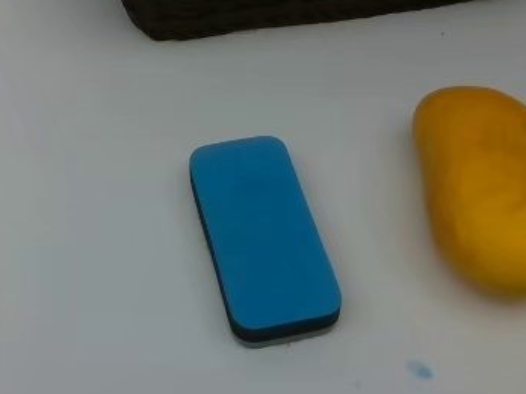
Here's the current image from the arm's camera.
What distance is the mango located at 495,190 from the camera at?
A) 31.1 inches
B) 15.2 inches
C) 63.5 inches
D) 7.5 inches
B
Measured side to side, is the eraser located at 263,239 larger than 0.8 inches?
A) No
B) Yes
B
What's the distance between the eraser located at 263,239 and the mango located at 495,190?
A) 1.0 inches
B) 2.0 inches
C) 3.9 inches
C
